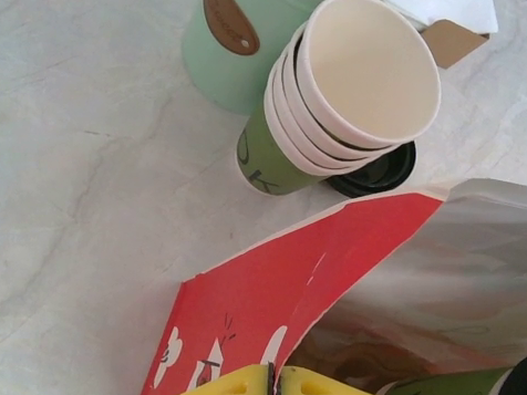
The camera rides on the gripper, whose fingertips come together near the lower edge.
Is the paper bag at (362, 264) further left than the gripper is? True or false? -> false
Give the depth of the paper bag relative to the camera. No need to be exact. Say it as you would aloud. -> ninety-three millimetres
